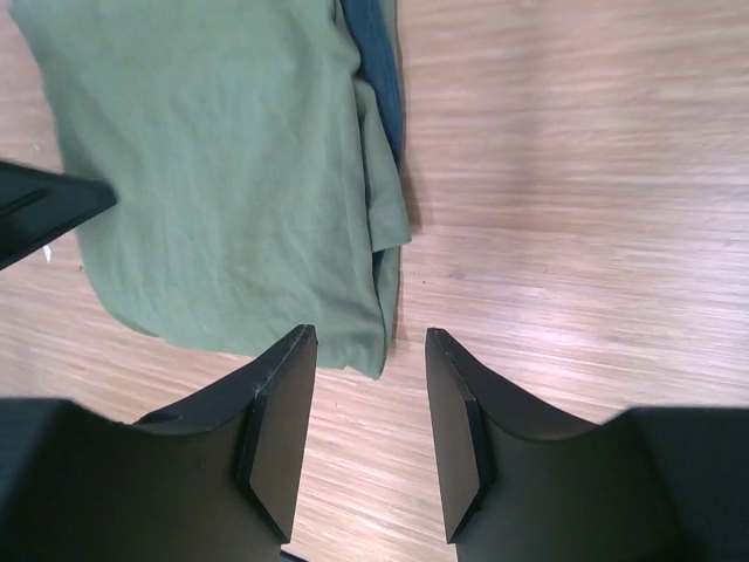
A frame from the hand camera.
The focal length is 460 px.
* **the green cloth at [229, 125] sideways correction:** left 8 centimeters
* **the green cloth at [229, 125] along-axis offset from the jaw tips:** 14 centimeters
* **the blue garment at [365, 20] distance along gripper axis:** 15 centimeters
